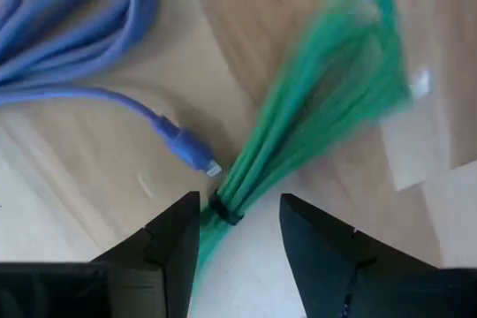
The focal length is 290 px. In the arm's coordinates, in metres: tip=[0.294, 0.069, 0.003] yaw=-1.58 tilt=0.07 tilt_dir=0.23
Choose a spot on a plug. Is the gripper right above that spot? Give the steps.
Plug: at (191, 149)
Spot straight below the gripper: (242, 211)
Error right in the picture ≈ -0.018 m
Error up in the picture ≈ 0.025 m
Picture right, in the arm's axes = (cos(yaw), sin(yaw)) = (cos(-1.58), sin(-1.58)) = (-0.009, -1.000)
Picture up, in the arm's axes = (-sin(yaw), cos(yaw)) = (1.000, -0.009)
Move = error right × picture right + error up × picture up = -0.018 × (-0.009, -1.000) + 0.025 × (1.000, -0.009) = (0.025, 0.018) m
New position = tip + move = (0.294, 0.069) + (0.025, 0.018) = (0.319, 0.087) m
Length of the move = √(0.025² + 0.018²) = 0.031 m
Lined up (within 0.02 m)? 0.031 ≥ 0.02, so no
